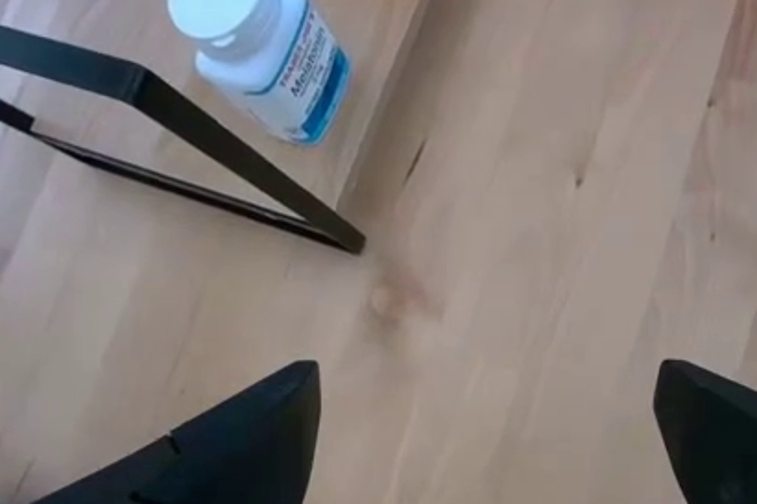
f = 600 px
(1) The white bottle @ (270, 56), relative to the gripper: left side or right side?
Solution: left
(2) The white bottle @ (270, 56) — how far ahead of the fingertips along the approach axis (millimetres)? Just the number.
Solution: 158
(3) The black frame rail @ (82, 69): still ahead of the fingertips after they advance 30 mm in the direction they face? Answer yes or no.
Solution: yes
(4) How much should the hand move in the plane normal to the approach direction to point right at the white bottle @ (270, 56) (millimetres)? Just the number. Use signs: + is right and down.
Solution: -74, -62
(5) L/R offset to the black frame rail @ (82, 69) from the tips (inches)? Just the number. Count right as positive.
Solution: -4.1
